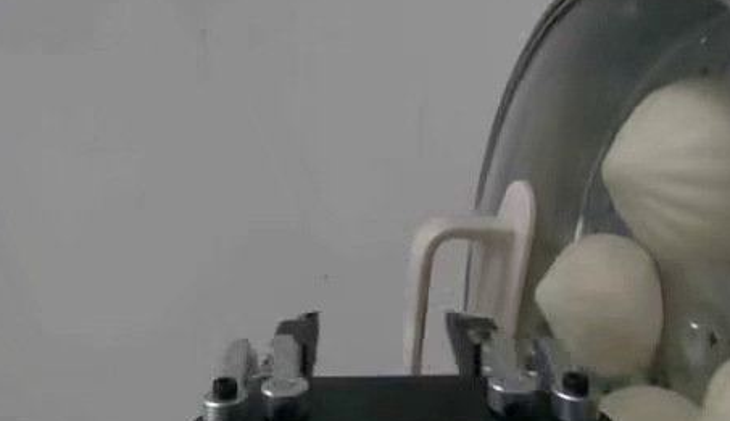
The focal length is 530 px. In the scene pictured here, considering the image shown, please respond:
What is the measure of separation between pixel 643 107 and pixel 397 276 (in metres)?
0.347

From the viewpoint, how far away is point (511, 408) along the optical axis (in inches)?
6.17

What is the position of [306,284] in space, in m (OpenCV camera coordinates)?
(-0.059, 0.075, 0.542)

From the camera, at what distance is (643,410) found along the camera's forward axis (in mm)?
237

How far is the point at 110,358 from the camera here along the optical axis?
1.793ft

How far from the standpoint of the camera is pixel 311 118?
521 mm

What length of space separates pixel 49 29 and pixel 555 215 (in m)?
0.493

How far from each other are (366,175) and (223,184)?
0.471 ft

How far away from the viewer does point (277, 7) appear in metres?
0.507

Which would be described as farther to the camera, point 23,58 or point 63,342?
point 63,342

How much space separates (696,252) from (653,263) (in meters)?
0.057

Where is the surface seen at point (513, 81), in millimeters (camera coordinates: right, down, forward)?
(83, -73, 298)

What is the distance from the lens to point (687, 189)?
0.205 metres

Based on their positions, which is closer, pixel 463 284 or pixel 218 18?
pixel 218 18

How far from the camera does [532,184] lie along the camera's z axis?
0.332 meters

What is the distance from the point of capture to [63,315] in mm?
540
